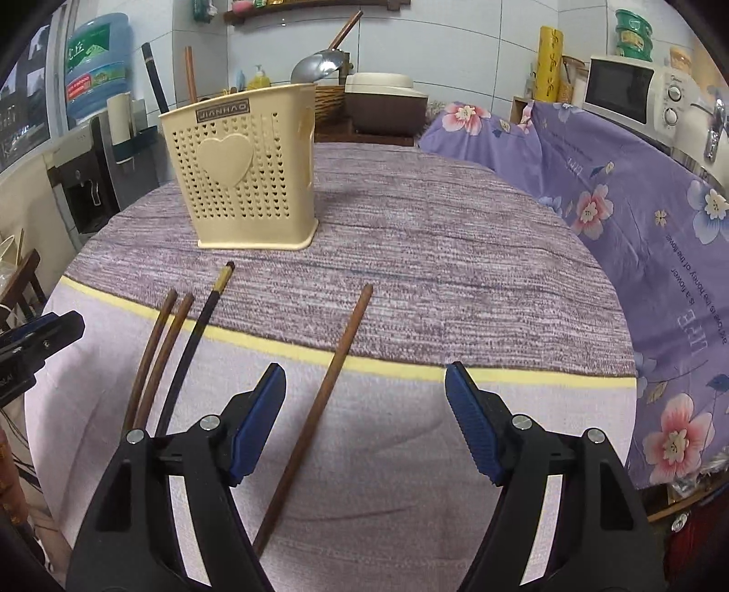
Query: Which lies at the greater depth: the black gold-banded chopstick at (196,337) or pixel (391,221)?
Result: pixel (391,221)
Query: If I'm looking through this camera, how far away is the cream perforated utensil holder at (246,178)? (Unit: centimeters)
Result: 21.3
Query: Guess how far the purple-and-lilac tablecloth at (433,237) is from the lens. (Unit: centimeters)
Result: 28.4
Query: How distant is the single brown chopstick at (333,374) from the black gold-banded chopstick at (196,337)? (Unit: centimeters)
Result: 10.7
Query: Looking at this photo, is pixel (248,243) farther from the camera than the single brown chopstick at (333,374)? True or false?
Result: True
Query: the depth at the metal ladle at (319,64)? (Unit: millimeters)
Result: 177
